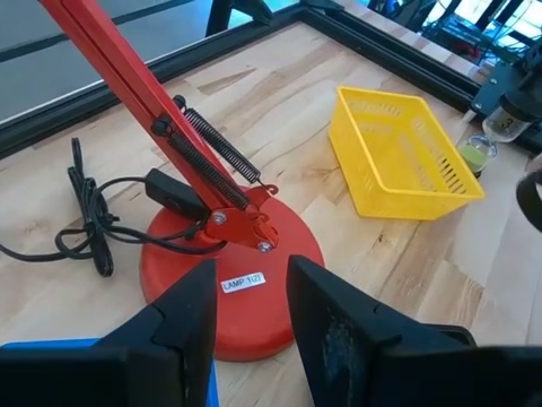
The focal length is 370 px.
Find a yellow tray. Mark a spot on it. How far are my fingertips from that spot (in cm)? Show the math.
Where the fingertips would meet: at (256, 271), depth ≈ 11.0 cm
Yellow tray: at (412, 181), depth ≈ 41.6 cm
Ahead = object depth - fingertip depth = 41.6 - 11.0 = 30.6 cm
Right of the fingertips ≈ 20.7 cm
Down from the fingertips ≈ -4.8 cm
Total distance = √(ahead² + right² + down²) = √(30.6² + 20.7² + (-4.8)²) = 37.3 cm
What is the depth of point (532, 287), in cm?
35.7
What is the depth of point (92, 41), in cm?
18.1
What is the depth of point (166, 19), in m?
2.29
